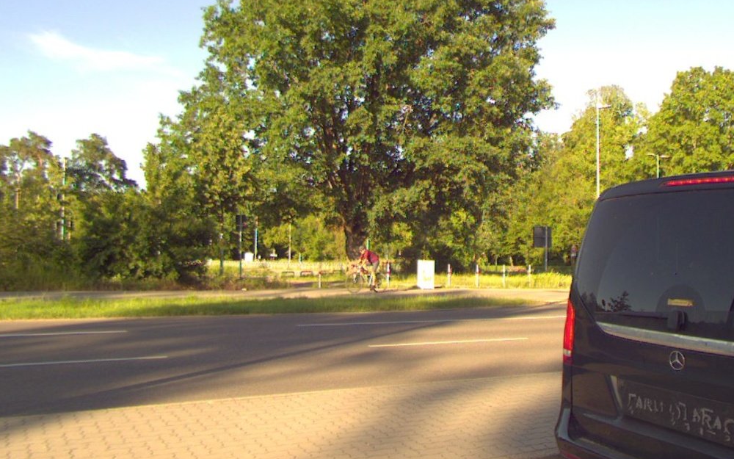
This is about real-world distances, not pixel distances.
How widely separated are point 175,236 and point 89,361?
56.9 ft

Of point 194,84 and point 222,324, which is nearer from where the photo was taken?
point 222,324

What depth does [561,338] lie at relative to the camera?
3949 millimetres

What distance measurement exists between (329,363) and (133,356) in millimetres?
2449

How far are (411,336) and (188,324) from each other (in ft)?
13.6

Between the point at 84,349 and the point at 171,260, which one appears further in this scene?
the point at 171,260

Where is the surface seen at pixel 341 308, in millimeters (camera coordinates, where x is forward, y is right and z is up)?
(18065, -613, -1875)

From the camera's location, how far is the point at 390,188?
40821 millimetres

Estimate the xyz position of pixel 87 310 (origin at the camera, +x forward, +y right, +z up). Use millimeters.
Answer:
(15858, -5915, -1653)

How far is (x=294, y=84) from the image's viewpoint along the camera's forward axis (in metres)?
34.4

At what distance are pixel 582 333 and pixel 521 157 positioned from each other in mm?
35289

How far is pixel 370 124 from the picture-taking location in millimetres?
34858

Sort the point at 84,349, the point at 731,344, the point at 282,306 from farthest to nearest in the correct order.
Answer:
1. the point at 282,306
2. the point at 84,349
3. the point at 731,344

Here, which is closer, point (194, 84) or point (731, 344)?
point (731, 344)

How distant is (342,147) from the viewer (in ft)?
143

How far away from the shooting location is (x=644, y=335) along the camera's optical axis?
133 inches

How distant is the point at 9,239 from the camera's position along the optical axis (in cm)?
2391

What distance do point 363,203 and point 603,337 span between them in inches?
1466

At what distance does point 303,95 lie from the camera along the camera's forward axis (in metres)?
36.7

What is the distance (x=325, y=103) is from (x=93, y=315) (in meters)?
26.1

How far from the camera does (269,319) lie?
13876 millimetres

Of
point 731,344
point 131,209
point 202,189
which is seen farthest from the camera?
point 202,189

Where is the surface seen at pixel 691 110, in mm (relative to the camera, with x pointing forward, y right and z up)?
(76378, 35355, 12452)
